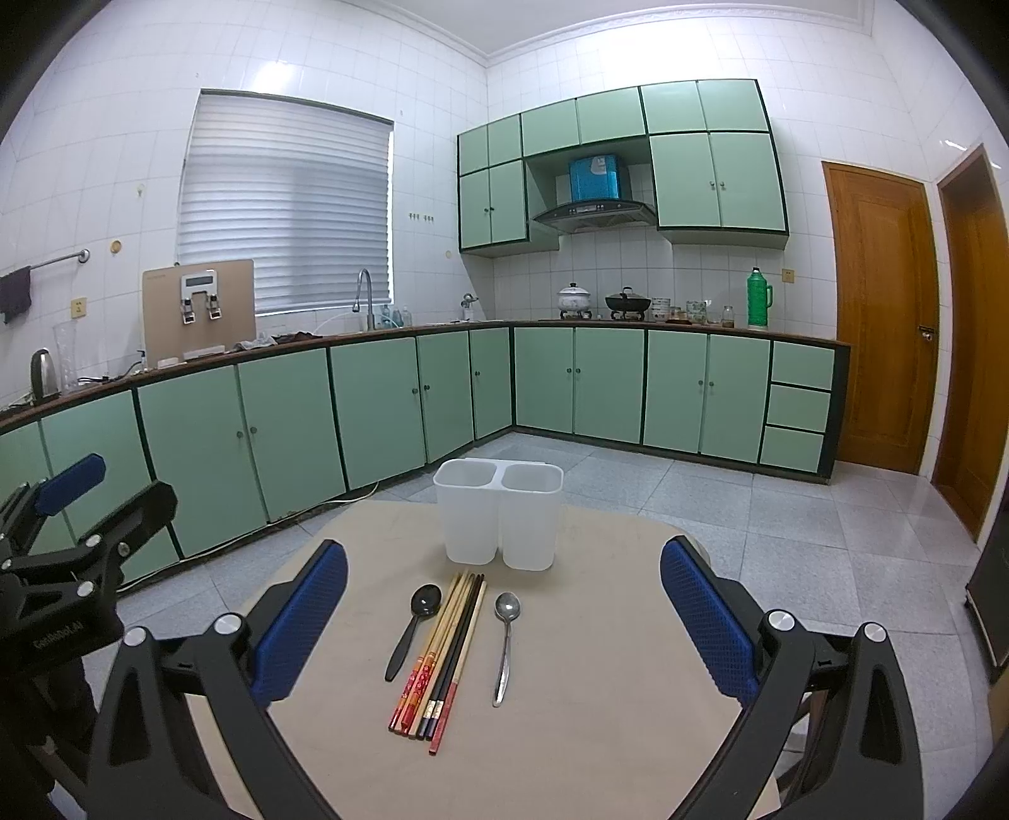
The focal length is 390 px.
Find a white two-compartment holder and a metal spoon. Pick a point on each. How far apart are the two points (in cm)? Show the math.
White two-compartment holder: pixel (492, 502), depth ≈ 44.2 cm
Metal spoon: pixel (506, 607), depth ≈ 39.7 cm
Offset in the image plane ≈ 11.4 cm
Depth offset = 44.2 - 39.7 = 4.5 cm
Distance = √(offset in the image plane² + depth offset²) = √(11.4² + 4.5²) = 12.3 cm
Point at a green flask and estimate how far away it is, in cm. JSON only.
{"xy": [758, 291], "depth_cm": 167.4}
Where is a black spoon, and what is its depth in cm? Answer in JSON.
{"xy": [425, 602], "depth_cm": 40.0}
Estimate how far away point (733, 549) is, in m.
1.24
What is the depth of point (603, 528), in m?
0.55
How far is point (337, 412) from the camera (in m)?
1.63
